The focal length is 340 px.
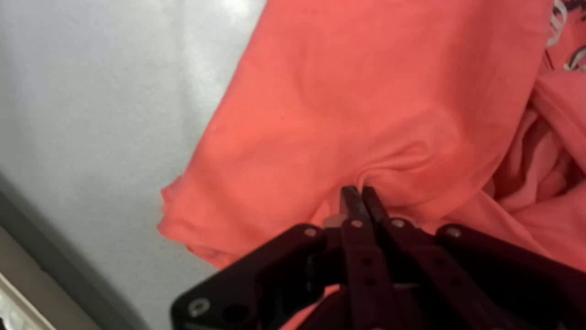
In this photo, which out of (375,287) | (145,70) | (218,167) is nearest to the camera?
(375,287)

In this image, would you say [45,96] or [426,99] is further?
[45,96]

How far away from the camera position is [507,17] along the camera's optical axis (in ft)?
0.55

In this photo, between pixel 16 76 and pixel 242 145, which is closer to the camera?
pixel 242 145

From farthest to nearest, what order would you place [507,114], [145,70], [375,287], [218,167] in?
[145,70]
[218,167]
[507,114]
[375,287]

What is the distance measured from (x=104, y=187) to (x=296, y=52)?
18.3 cm

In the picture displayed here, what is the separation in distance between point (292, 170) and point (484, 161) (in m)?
0.10

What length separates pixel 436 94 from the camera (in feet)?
0.58

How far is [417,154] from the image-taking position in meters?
0.17

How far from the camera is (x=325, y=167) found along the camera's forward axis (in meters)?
0.19

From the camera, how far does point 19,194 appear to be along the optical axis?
0.27 meters

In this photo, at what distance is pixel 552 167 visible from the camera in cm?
18.8

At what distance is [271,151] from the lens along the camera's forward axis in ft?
0.64

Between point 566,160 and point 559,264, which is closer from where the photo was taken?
point 559,264

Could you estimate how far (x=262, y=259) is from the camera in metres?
0.11

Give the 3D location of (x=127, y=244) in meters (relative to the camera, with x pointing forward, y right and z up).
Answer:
(0.269, -0.134, -0.062)

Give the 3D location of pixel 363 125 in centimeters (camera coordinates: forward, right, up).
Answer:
(18.5, 3.8, 2.3)

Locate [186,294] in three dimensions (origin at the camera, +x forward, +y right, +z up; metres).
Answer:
(0.092, -0.029, -0.035)

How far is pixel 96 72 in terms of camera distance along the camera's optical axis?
0.788 ft

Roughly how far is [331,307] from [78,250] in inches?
10.57

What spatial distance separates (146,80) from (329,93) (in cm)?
13.4

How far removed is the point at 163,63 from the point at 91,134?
0.08 meters

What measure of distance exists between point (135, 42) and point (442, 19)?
194 millimetres
